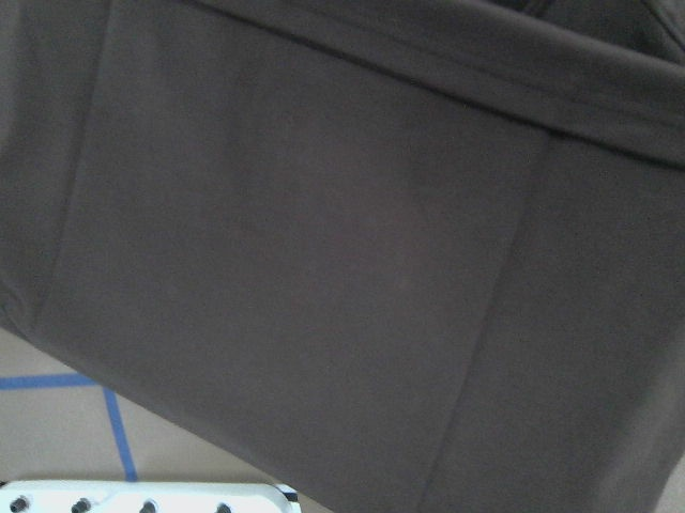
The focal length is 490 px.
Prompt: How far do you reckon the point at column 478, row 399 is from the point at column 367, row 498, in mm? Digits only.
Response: 103

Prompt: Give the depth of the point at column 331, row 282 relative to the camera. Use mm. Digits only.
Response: 298

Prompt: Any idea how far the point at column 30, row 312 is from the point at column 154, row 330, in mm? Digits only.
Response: 105

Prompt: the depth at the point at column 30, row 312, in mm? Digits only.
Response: 364

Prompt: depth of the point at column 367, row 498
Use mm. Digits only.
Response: 323

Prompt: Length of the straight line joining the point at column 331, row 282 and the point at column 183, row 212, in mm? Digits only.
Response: 104

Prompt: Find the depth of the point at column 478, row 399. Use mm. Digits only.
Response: 291

